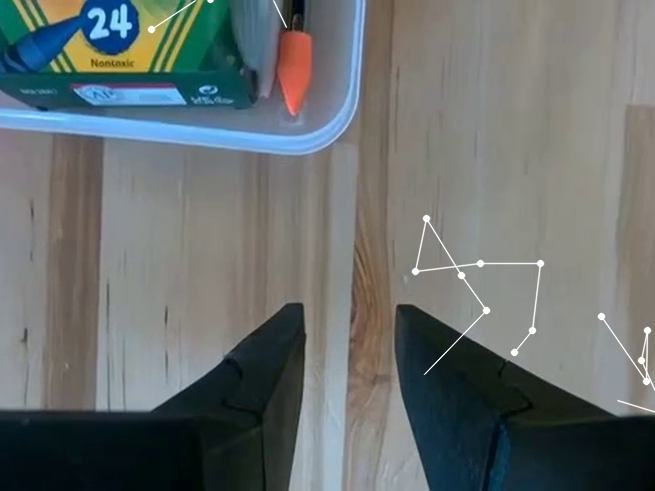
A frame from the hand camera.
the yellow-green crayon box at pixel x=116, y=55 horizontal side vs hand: Left
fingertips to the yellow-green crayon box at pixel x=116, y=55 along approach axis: 31 mm
